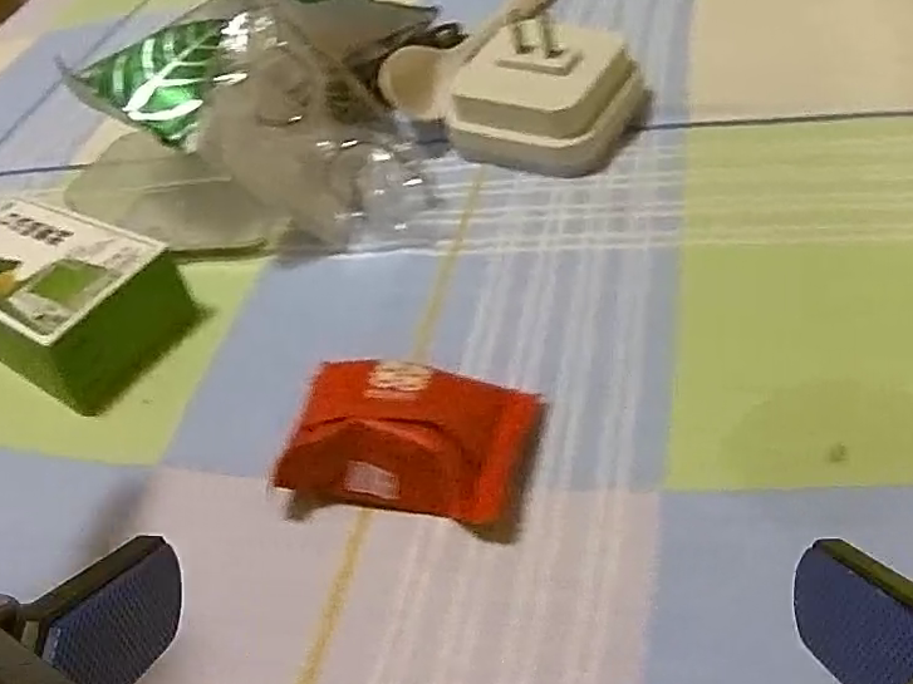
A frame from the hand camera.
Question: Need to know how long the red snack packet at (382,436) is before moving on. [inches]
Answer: Approx. 2.2in.

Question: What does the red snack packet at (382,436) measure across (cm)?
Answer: Approx. 3.7cm.

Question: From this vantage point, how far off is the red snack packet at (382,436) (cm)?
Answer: Approx. 22.5cm.

